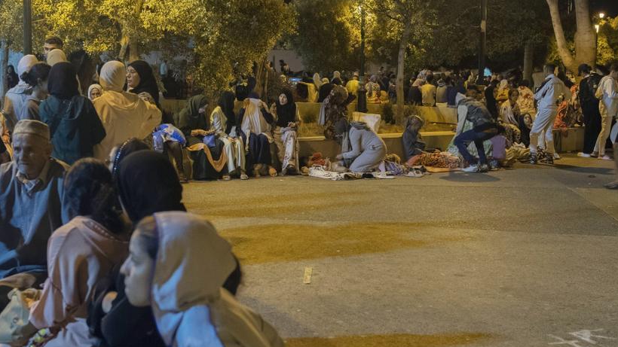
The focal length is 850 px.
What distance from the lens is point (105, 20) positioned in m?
15.0

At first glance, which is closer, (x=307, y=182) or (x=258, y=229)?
(x=258, y=229)

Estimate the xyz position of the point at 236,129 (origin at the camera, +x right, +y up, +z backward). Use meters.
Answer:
(-1.16, 0.71, -13.49)

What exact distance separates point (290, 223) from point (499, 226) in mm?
2364

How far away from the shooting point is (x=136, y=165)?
3510 mm

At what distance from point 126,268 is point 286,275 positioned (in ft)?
15.1

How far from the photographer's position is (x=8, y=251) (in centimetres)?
454

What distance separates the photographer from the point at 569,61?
23283 mm

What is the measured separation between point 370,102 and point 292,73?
1521 cm

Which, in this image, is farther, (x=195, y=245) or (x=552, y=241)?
(x=552, y=241)

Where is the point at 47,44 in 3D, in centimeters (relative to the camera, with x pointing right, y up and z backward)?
(-267, 133, -861)

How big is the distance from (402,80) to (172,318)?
20.5 m

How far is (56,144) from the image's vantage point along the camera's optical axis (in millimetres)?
6397

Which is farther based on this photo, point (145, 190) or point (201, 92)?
point (201, 92)

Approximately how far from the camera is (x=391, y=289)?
22.6ft

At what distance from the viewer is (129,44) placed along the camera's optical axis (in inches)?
578

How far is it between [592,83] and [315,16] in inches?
632

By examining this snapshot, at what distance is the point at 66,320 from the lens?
3650 mm

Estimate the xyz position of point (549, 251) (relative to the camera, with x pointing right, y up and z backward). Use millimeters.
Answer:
(2365, -770, -8357)

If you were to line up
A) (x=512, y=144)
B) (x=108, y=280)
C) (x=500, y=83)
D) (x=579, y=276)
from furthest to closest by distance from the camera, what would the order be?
1. (x=500, y=83)
2. (x=512, y=144)
3. (x=579, y=276)
4. (x=108, y=280)

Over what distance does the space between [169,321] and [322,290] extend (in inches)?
167

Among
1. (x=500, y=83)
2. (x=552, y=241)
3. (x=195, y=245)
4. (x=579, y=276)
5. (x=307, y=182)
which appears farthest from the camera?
(x=500, y=83)

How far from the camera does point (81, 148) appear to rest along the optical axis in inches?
251
